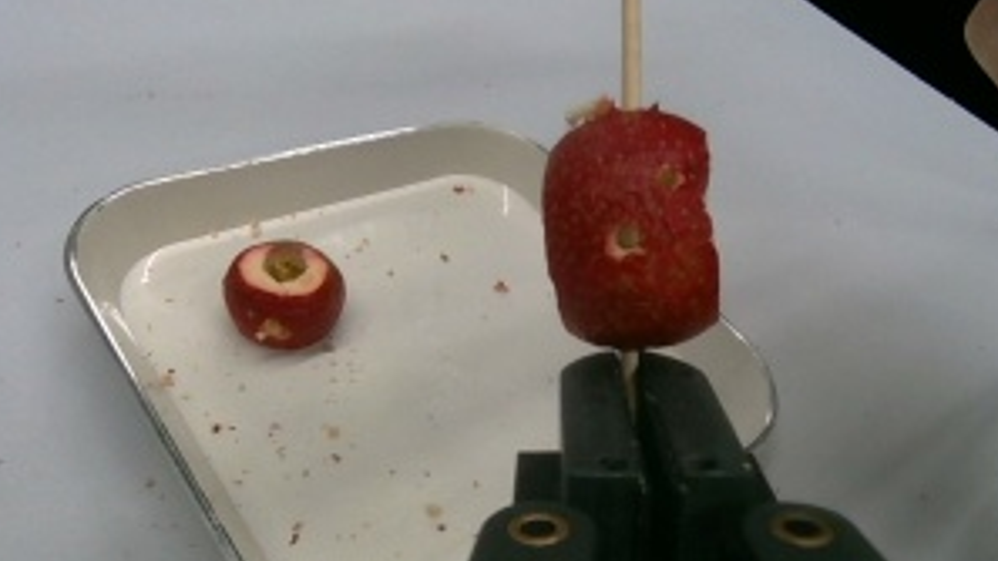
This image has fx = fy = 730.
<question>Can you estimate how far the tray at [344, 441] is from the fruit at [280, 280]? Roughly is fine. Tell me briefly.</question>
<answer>As the crow flies, the fruit at [280, 280] to the tray at [344, 441] is 5 cm.</answer>
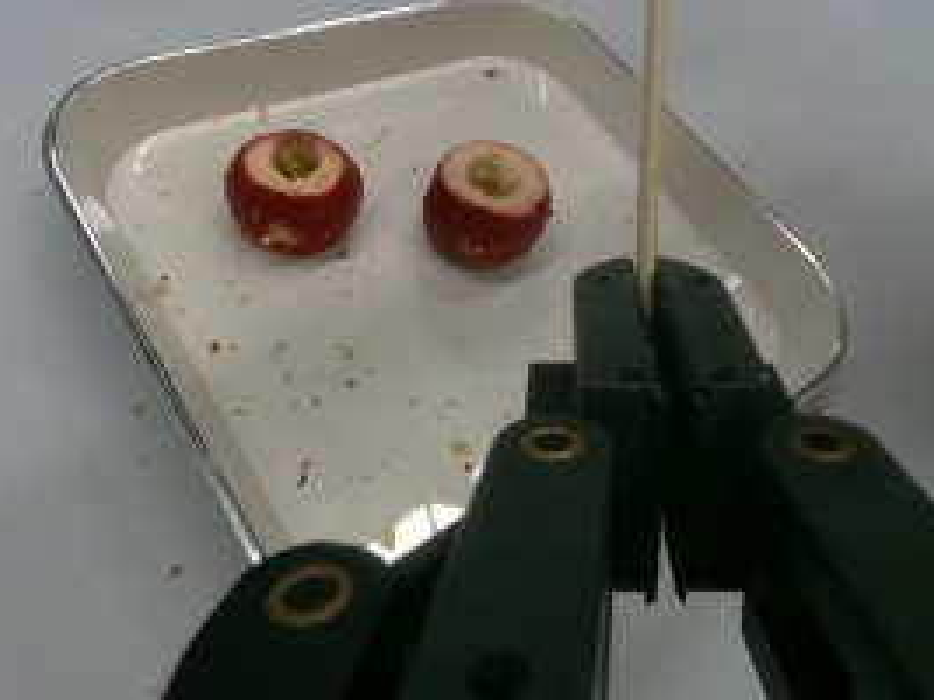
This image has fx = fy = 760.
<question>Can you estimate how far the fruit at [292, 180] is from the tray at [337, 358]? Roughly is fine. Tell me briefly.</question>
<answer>As the crow flies, the tray at [337, 358] to the fruit at [292, 180] is 4 cm.</answer>
